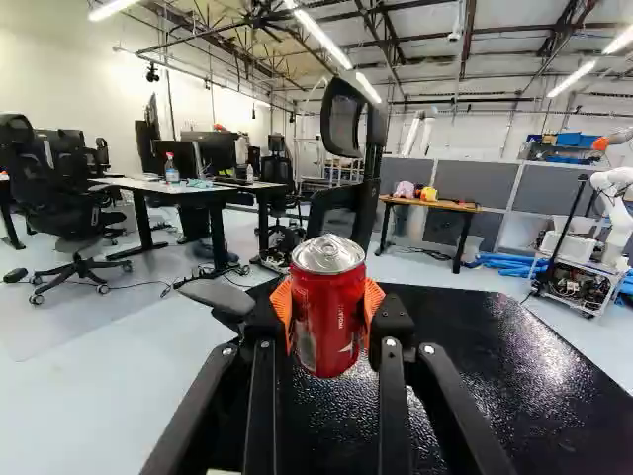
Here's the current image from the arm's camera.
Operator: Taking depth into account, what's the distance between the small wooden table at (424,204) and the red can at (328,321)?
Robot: Around 2.57 metres
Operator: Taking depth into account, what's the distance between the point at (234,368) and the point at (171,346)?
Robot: Around 1.54 metres
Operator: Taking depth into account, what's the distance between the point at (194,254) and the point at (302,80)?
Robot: Around 6.83 metres
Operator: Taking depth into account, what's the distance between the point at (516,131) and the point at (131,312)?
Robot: Around 8.64 metres
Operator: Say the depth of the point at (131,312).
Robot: Around 1.60 metres
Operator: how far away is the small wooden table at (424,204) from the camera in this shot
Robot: Around 2.46 metres
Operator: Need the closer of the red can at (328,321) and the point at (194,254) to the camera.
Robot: The red can at (328,321)
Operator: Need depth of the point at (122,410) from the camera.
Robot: Around 0.97 metres
